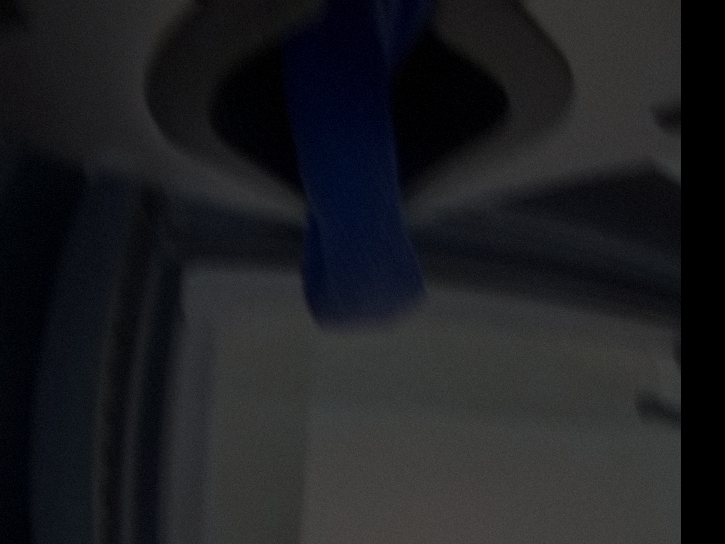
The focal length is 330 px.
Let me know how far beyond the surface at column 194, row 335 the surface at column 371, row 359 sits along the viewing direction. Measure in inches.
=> 1.3 inches.
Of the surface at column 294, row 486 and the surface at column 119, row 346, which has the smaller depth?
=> The surface at column 119, row 346.
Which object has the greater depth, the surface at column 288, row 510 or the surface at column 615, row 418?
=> The surface at column 615, row 418.
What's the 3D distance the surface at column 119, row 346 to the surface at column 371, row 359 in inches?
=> 4.9 inches.
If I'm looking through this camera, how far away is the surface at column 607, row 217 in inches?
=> 5.2 inches.
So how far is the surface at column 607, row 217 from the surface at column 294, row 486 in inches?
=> 8.0 inches.
